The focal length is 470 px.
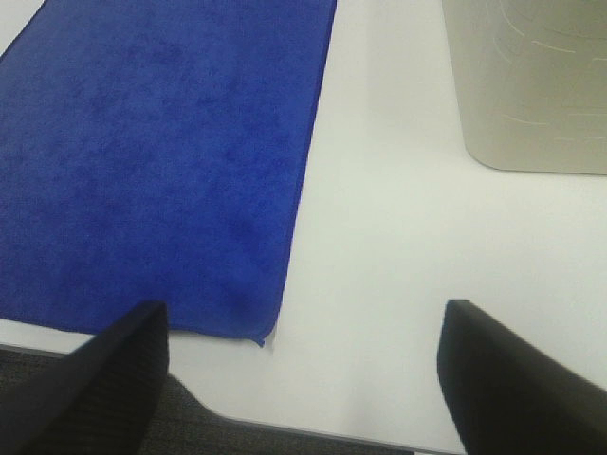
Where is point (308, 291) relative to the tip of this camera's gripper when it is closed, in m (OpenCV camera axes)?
(0.003, 0.027, 0.225)

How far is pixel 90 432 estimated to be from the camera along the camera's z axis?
0.079m

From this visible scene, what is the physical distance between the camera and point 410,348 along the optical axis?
323 mm

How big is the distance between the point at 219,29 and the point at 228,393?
1.209ft

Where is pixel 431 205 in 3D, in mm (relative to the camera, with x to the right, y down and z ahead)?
(103, -5, 385)

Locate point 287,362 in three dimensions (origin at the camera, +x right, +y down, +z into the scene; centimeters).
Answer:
(-1.1, 10.2, 31.9)

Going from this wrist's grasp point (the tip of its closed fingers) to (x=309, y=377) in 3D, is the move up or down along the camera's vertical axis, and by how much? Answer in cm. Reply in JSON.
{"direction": "down", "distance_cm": 7.9}

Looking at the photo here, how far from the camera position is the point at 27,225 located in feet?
1.243

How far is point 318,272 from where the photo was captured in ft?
1.160

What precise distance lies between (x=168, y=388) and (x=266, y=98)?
0.879ft

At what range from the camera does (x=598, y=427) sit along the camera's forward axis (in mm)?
67

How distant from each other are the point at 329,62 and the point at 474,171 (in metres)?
0.181

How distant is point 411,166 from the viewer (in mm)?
406

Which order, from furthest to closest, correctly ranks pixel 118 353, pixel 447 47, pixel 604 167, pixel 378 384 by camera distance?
pixel 447 47, pixel 604 167, pixel 378 384, pixel 118 353

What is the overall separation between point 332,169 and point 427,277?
12.1 centimetres

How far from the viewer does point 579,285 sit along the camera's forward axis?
1.136ft

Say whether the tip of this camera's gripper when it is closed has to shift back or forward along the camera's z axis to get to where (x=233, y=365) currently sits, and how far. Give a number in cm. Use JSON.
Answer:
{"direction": "forward", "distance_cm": 19.8}

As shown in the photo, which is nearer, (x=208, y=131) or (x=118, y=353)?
(x=118, y=353)

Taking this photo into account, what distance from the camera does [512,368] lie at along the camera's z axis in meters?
0.086

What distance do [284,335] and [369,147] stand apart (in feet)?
0.597

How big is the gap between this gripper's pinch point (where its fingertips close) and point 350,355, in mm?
214

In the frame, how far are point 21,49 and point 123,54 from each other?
4.21 inches

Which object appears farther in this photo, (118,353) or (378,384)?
(378,384)

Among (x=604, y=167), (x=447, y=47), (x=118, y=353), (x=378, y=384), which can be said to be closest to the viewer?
(x=118, y=353)

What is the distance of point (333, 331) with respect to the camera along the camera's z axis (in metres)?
0.330

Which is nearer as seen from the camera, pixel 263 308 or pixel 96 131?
pixel 263 308

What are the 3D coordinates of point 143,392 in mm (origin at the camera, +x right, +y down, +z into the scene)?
(-34, 39, 103)
